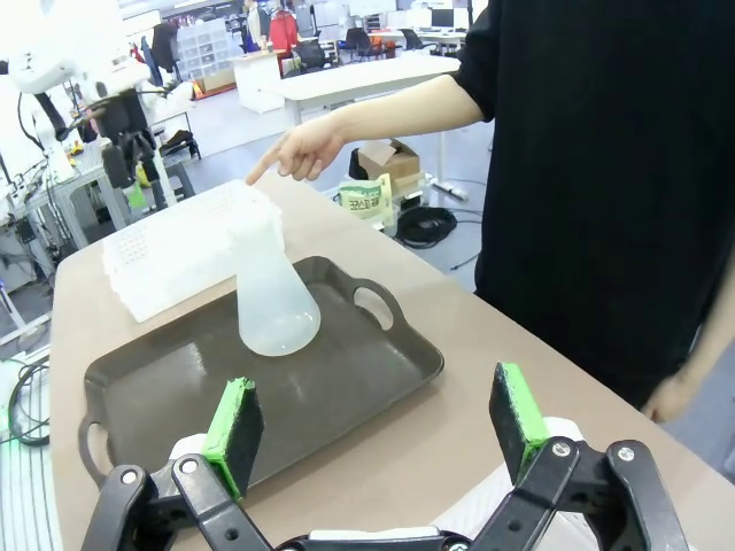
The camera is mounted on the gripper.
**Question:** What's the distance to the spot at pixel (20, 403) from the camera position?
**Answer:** 604 mm

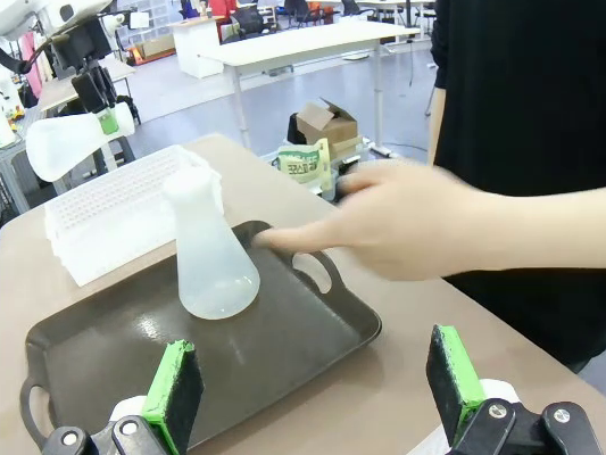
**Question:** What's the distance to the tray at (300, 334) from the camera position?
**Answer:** 452 mm

